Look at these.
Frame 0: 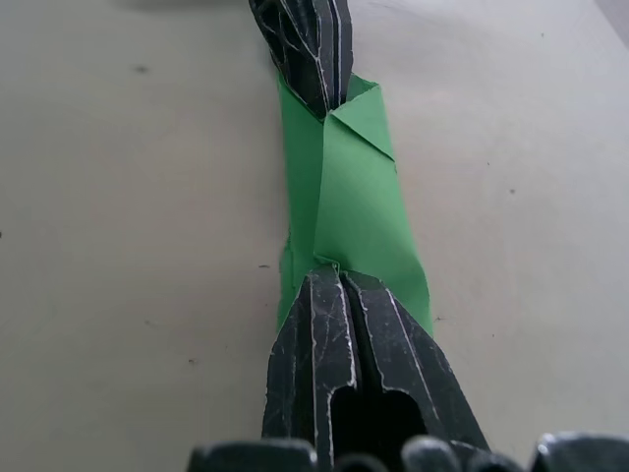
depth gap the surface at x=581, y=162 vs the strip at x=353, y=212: 68 mm
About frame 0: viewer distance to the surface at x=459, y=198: 141 mm
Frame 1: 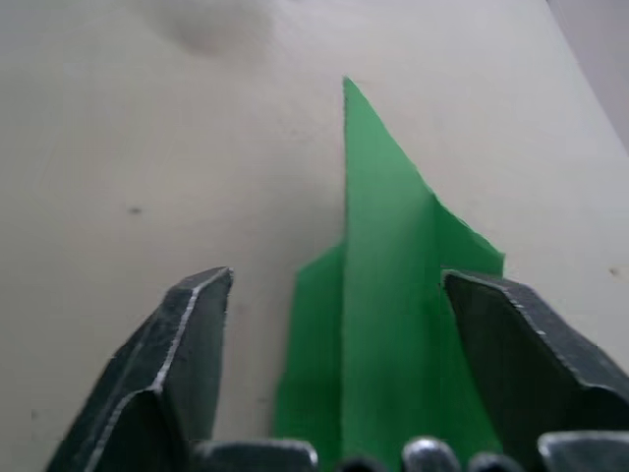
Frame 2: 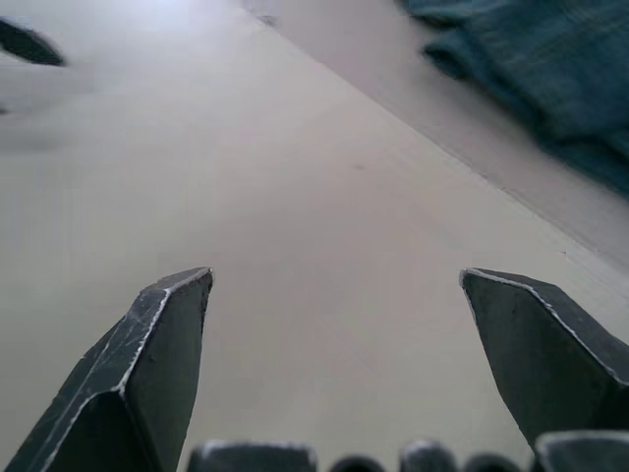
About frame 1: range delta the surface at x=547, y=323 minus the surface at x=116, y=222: -62 mm
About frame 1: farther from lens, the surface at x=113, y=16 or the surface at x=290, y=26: The surface at x=290, y=26
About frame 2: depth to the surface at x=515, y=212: 256 mm
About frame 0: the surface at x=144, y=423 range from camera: 82 mm
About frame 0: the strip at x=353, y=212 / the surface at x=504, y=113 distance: 113 mm
